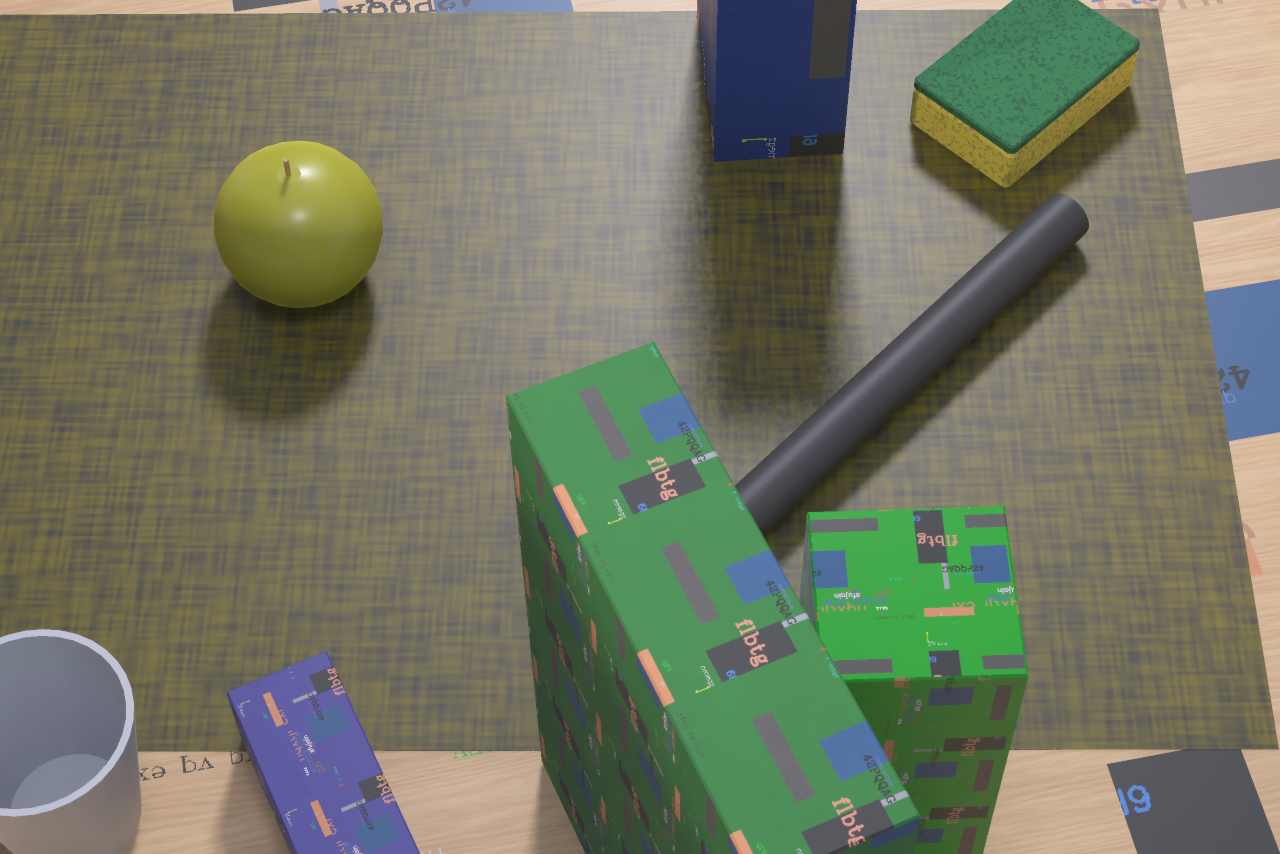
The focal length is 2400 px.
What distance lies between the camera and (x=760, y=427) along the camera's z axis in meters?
1.106

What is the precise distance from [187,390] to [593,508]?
41.0 cm

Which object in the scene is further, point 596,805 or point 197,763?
point 197,763

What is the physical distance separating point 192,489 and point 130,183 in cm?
18.8

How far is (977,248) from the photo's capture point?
1.164 meters

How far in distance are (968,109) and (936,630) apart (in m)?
0.432

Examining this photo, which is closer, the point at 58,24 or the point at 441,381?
the point at 441,381

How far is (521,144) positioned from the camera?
3.953 ft

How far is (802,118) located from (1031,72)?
11.7cm

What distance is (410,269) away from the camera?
1161 millimetres

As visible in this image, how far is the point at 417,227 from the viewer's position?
1.175 meters

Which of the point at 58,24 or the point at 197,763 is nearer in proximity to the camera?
the point at 197,763

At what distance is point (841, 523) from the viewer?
2.728 feet

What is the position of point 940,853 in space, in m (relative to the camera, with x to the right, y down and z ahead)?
(0.114, 0.162, 0.913)

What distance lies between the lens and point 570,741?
3.015 feet

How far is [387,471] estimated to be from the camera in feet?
3.592

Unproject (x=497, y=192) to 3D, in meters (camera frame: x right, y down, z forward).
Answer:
(-0.070, -0.116, 1.187)

